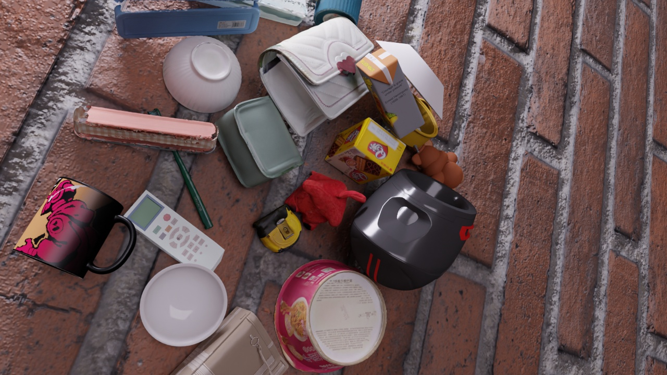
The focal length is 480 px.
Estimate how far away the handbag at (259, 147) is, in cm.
73.1
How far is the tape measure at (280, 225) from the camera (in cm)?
73.9
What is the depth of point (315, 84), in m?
0.72
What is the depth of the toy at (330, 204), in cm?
74.8
